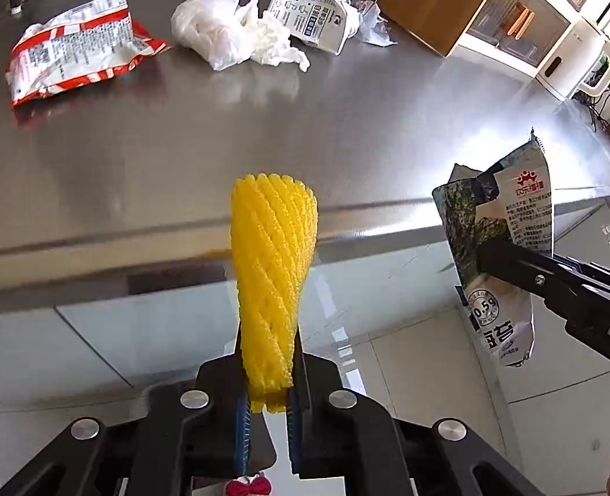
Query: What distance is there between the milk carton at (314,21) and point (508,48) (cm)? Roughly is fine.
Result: Roughly 53 cm.
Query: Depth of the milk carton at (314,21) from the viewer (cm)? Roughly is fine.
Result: Roughly 30 cm.
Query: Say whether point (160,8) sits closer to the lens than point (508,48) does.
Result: Yes.
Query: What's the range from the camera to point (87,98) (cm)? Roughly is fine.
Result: Roughly 20 cm.
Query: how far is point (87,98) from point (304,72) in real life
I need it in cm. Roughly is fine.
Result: Roughly 18 cm.
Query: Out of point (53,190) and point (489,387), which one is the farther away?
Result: Point (489,387).
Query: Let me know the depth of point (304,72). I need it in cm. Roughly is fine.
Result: Roughly 29 cm.
